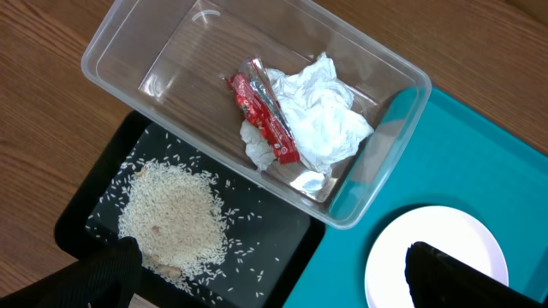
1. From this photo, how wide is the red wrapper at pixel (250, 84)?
1.6 inches.
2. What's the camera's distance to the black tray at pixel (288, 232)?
14.3 inches.
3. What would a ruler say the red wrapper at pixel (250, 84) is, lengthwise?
4.9 inches.
